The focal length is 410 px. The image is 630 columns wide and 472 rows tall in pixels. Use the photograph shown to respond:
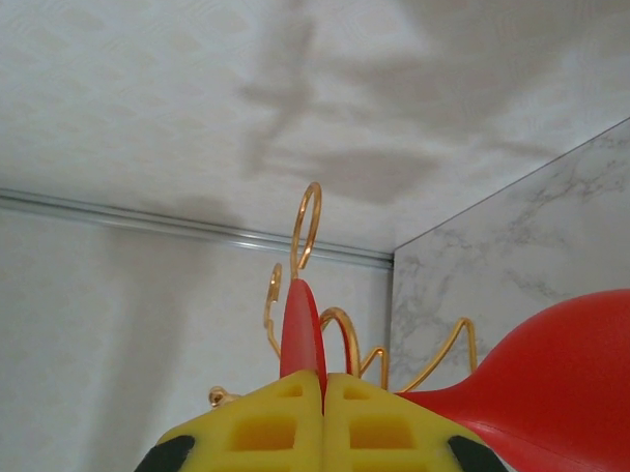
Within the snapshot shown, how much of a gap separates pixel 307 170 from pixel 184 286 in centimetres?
43.1

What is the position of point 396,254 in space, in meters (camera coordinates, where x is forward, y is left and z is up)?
(0.870, -0.174, -0.039)

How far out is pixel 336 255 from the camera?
0.908 metres

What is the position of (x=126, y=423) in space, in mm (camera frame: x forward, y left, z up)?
(739, 342, -342)

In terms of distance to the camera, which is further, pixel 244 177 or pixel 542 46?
pixel 244 177

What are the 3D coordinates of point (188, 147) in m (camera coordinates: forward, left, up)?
(0.501, 0.156, 0.109)

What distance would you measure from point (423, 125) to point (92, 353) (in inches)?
27.90

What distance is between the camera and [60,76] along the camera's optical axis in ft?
1.243

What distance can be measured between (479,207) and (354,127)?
26.6 cm

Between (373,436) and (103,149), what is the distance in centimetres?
55.6

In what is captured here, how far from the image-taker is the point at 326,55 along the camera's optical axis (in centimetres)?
32.7

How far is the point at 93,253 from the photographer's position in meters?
0.805

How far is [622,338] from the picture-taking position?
0.115m

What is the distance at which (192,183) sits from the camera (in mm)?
620

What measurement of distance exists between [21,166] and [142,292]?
30.6 cm

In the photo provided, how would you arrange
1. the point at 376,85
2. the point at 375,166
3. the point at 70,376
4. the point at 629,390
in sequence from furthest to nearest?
the point at 70,376 > the point at 375,166 > the point at 376,85 > the point at 629,390

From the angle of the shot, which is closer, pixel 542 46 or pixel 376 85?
pixel 542 46

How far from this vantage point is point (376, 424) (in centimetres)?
7.2

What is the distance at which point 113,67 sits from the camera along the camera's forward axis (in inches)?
14.21

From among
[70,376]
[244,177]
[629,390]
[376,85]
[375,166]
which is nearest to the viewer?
[629,390]

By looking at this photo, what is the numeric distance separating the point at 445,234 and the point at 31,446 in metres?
0.790

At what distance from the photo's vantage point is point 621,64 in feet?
1.019

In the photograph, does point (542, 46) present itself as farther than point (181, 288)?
No
